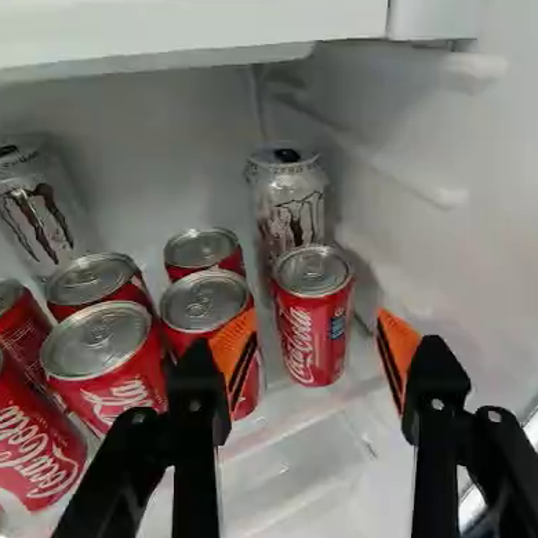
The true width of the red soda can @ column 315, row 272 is 1.9 inches.
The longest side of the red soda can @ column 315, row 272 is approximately 4.3 inches.
